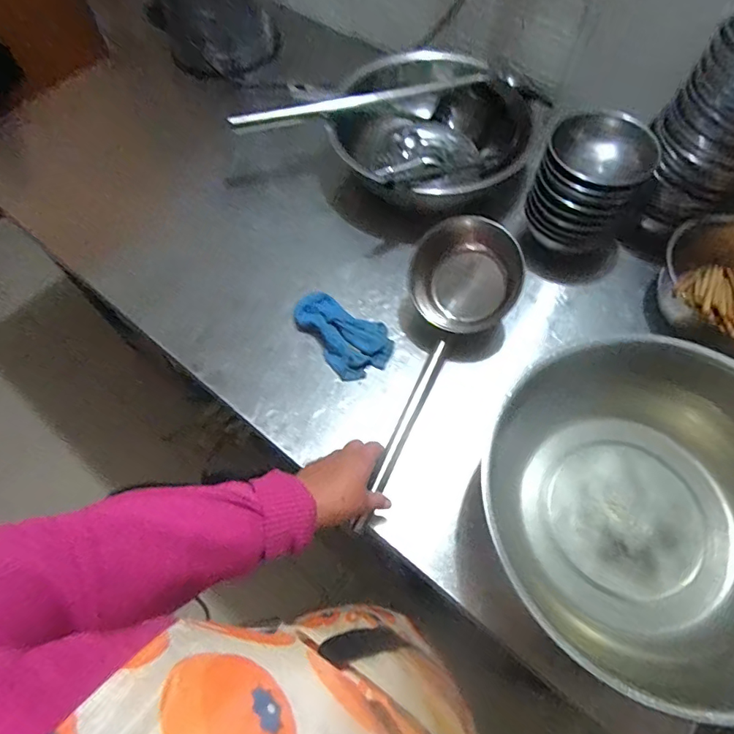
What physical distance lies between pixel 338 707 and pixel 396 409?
17.94 inches

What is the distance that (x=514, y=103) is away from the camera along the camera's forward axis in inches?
31.96

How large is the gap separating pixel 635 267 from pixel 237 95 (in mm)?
921

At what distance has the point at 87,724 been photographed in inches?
7.14

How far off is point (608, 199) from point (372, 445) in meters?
0.509

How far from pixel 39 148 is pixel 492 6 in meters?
0.995

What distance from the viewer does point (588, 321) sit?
732 mm

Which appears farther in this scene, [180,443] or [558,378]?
[180,443]

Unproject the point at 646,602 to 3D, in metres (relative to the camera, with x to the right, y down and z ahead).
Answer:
(0.313, 0.264, 0.546)

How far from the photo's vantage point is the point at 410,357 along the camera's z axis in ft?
2.358

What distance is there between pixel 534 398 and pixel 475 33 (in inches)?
26.45

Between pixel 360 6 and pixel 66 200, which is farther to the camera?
pixel 66 200

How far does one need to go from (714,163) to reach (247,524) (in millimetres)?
766

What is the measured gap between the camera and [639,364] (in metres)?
0.574

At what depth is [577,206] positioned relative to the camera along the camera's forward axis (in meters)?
0.734

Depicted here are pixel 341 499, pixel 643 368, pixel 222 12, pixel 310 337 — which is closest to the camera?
pixel 341 499

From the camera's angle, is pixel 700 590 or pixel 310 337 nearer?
pixel 700 590

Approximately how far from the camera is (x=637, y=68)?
2.505 ft

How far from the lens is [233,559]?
0.419 metres

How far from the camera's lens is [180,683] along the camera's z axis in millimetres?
218

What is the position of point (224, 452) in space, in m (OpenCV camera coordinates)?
(-0.365, 0.219, 1.251)

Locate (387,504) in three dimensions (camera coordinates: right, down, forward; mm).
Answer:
(25, 166, 587)

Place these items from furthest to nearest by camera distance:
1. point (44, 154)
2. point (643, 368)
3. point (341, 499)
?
point (44, 154), point (643, 368), point (341, 499)
